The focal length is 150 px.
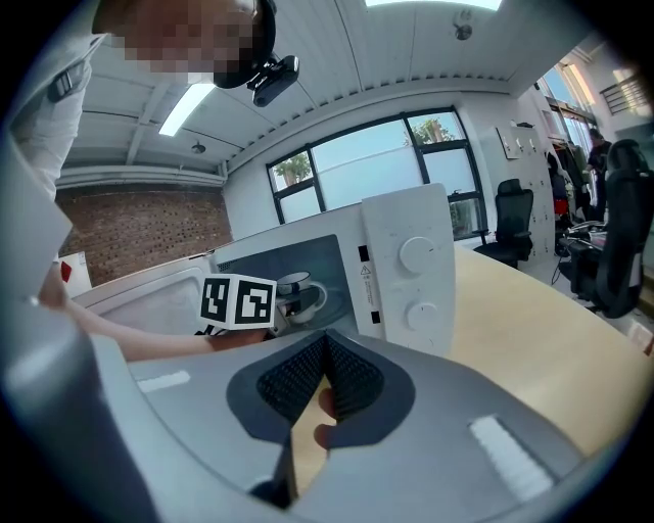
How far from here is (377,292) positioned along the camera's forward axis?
21.7 cm

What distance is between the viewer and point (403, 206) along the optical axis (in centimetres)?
15.5

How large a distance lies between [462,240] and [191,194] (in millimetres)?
4675

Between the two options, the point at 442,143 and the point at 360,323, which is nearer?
the point at 360,323

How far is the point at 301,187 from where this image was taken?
101.50 inches

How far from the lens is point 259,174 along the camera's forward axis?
255.6cm

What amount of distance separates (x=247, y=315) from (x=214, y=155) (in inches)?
135.02

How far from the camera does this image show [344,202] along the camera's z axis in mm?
2394

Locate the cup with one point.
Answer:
(319,307)

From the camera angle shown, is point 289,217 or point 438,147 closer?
point 438,147

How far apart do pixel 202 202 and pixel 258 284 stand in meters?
3.410

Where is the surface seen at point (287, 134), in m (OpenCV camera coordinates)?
(-0.656, -2.034, 2.046)

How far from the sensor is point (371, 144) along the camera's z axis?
202.0 centimetres

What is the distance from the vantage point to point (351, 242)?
0.214 meters

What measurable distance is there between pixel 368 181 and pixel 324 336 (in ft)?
8.282

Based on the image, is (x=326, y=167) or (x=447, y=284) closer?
(x=447, y=284)

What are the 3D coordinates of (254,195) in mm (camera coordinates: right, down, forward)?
(-1419, -1249, 2698)

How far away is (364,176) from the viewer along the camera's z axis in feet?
7.191
